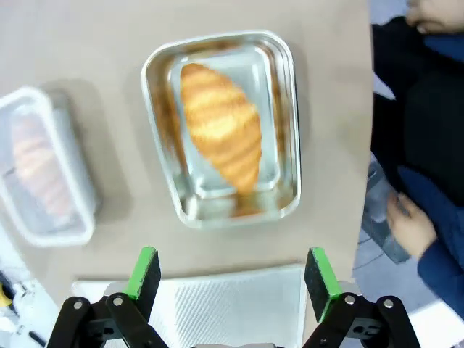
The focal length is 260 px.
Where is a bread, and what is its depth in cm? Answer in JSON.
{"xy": [221, 117], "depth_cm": 23.0}
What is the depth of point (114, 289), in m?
0.10
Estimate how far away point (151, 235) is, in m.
0.35
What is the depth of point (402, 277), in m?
1.69
